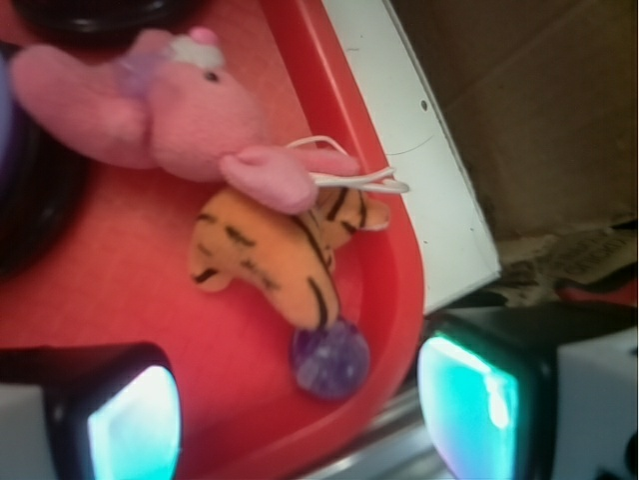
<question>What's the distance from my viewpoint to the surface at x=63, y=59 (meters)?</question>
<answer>The surface at x=63, y=59 sits about 0.076 meters away.</answer>
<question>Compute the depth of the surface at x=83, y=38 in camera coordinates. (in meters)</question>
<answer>The depth is 0.108 meters.</answer>
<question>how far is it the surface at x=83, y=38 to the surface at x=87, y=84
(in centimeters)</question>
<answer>Straight line: 5.2 centimeters.</answer>
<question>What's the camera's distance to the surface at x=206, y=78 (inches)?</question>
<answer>Depth: 3.1 inches.</answer>
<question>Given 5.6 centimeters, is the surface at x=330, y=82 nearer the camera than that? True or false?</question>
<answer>False.</answer>
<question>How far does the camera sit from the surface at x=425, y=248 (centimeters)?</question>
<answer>About 13.7 centimeters.</answer>
